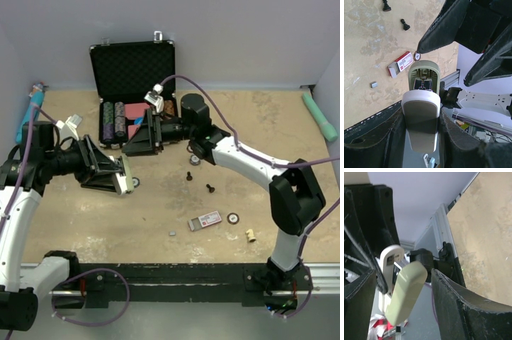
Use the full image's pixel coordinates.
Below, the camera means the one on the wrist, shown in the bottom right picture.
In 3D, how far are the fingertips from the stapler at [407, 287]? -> Approx. 1.4 centimetres
